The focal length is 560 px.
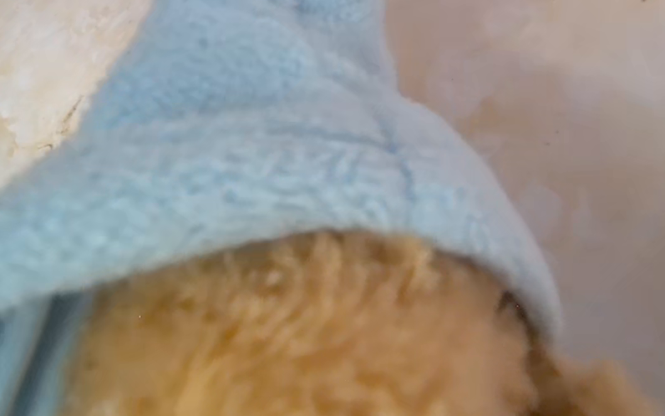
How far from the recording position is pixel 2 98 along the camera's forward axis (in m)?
0.327

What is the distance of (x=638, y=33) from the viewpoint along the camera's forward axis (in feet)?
0.574

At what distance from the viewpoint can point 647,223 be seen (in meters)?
0.155

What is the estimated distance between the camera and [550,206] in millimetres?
167

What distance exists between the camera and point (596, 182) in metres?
0.164

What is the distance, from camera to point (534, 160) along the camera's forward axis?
0.570ft

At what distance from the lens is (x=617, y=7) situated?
181 millimetres

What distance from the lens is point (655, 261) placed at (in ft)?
0.496

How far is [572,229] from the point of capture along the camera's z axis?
16.2 centimetres
